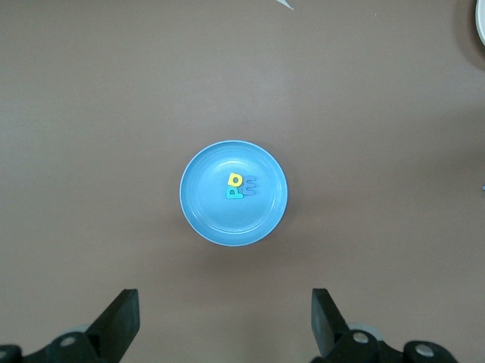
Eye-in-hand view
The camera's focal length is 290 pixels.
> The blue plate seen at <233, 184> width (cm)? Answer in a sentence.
The blue plate seen at <233, 184> is approximately 19.5 centimeters in width.
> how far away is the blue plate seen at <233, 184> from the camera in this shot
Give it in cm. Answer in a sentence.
The z-distance from the camera to the blue plate seen at <233, 184> is 55.0 centimeters.
